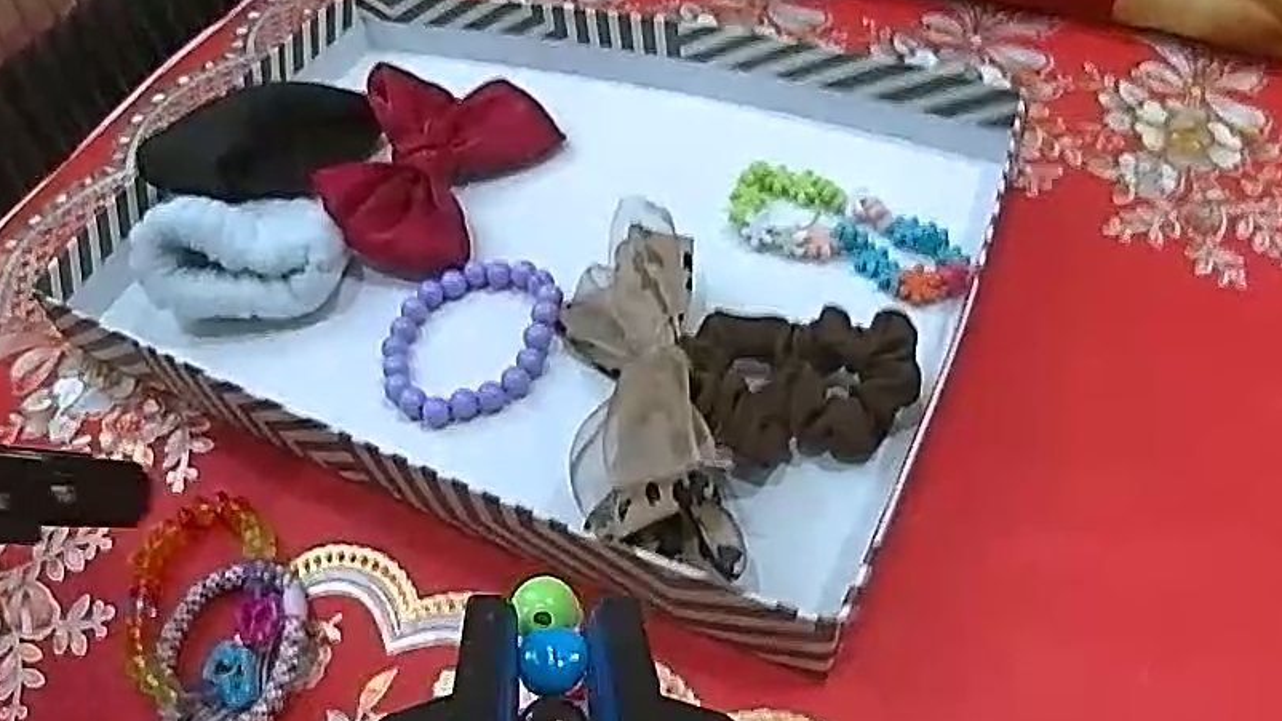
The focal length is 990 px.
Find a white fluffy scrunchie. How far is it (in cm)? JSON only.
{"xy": [222, 262], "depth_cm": 35.5}
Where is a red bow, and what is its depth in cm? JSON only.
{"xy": [392, 205], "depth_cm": 37.2}
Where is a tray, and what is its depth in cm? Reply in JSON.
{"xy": [659, 104], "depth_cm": 41.2}
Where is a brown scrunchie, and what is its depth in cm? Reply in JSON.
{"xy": [774, 386], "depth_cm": 28.3}
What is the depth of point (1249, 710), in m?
0.203
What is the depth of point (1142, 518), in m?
0.247
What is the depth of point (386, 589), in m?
0.289
